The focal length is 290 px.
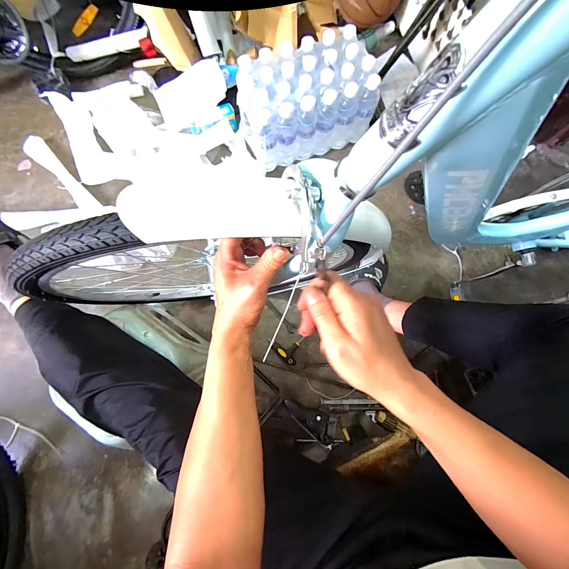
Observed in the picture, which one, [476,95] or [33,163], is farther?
[33,163]

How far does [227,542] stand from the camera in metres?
0.27

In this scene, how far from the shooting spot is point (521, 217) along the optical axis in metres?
0.61

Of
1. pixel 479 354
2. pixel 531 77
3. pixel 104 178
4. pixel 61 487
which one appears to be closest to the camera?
pixel 531 77

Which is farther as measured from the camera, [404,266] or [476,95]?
[404,266]

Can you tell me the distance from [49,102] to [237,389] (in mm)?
1194

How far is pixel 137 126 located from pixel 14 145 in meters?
0.43

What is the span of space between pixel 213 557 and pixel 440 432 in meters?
0.23

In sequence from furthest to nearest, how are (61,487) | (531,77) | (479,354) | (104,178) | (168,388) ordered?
1. (104,178)
2. (61,487)
3. (479,354)
4. (168,388)
5. (531,77)

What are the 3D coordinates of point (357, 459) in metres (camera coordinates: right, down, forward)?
(0.125, 0.301, 0.491)

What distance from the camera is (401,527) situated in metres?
0.33

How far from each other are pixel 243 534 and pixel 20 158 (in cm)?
124.8

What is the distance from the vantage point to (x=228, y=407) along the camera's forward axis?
1.026ft

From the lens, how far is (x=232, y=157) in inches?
36.49

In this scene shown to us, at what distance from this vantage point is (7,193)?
3.072 ft

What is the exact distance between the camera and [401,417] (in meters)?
0.26

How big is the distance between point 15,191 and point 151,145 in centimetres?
47.5

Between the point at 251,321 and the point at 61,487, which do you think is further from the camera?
the point at 61,487

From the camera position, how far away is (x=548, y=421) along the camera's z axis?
17.58 inches

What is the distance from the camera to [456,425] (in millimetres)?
252

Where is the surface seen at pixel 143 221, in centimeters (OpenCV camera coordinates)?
(-11.7, -5.3, 23.8)

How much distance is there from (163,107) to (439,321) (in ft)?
3.42

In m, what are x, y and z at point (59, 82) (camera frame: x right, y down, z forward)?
(-0.743, -0.665, 0.943)
